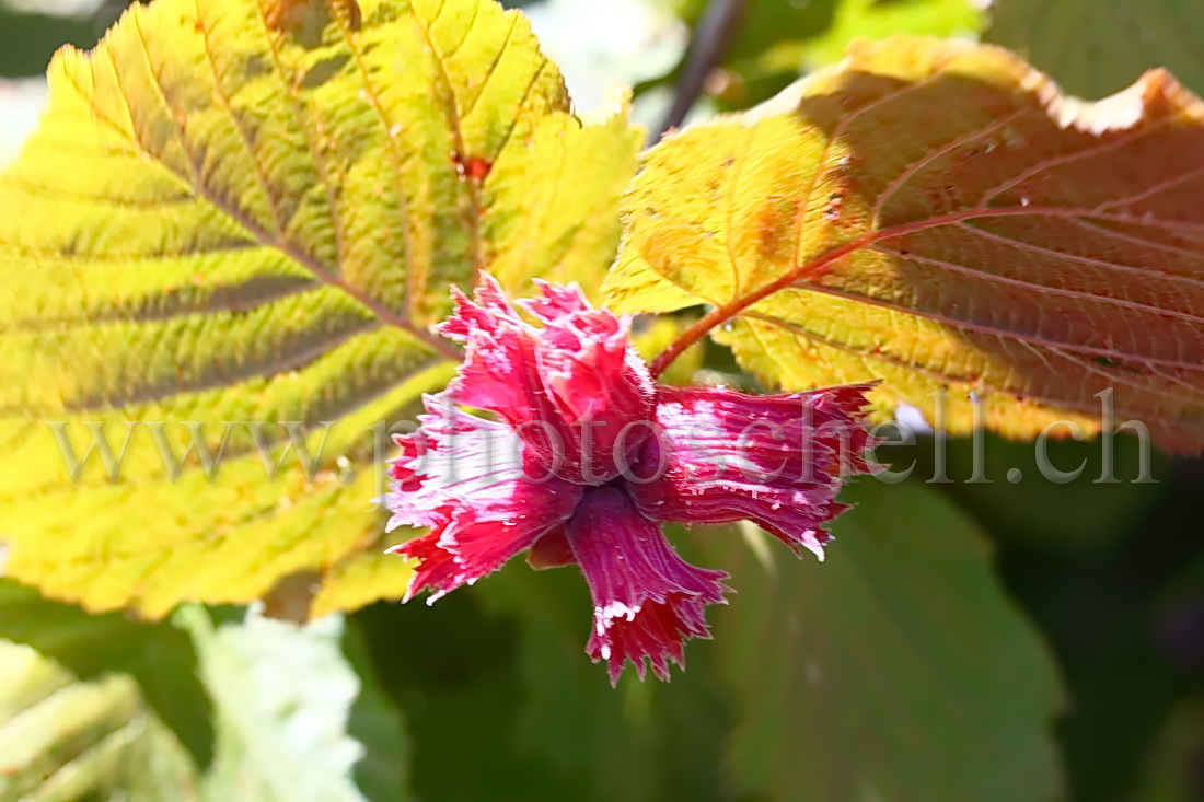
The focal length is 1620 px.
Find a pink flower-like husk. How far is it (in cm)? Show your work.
Pixel: (609, 468)
Edges: (398, 443), (843, 504)
Apparent span = √((843 − 398)² + (504 − 443)²) = 449 px
Real span ≈ 6.5 cm
Distance from the camera = focal length × real span / apparent span = 1620 × 6.5 / 449 = 23.5 cm
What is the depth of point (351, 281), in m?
0.27
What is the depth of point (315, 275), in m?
0.27
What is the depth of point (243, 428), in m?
0.28
